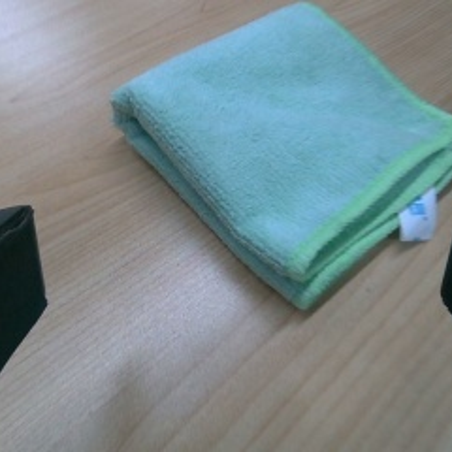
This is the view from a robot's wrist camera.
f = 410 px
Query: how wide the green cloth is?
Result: 115 mm
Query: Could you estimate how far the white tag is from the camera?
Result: 168 mm
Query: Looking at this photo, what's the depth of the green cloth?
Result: 168 mm
